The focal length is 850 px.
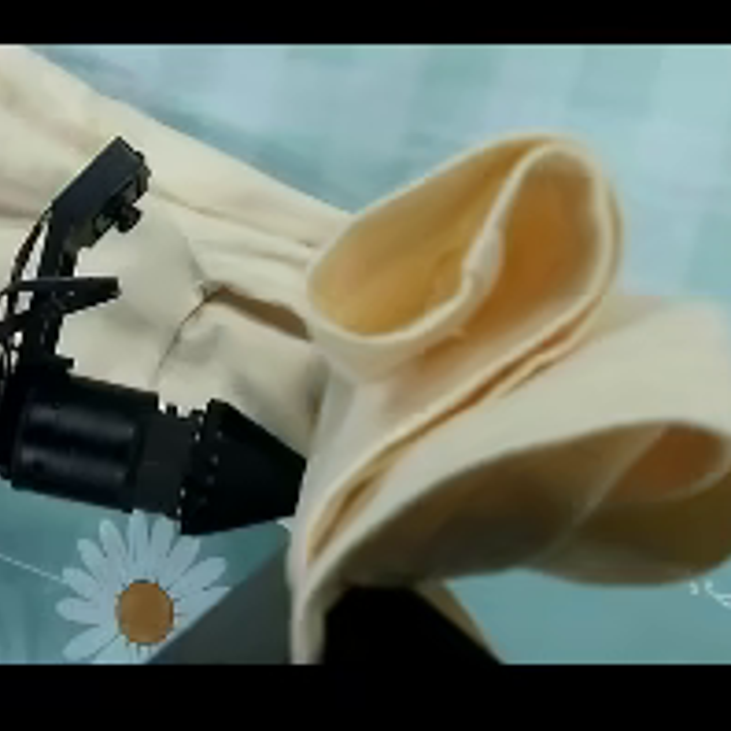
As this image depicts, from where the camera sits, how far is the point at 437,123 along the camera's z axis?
1.507 feet

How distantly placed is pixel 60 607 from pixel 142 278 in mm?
203

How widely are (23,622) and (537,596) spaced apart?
11.96 inches

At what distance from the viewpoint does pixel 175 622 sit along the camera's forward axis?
474 millimetres

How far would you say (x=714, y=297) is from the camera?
1.379 feet

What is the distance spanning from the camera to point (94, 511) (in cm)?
48.9

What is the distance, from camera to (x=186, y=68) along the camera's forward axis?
0.496 metres

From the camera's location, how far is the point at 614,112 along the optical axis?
1.434ft

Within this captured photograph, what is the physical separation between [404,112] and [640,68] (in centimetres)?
11.8

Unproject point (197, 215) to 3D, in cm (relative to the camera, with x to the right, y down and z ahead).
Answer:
(-9.5, -8.4, 47.6)

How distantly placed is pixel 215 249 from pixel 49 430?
0.167 metres

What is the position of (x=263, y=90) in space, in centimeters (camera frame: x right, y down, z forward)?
(-5.8, -15.6, 48.4)

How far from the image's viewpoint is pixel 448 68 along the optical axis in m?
0.460

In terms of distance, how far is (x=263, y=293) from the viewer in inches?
18.12

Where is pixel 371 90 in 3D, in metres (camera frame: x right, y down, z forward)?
(0.003, -0.150, 0.469)

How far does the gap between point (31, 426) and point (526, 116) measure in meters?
0.288

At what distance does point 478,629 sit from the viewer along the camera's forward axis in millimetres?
435

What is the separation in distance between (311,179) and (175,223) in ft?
0.264
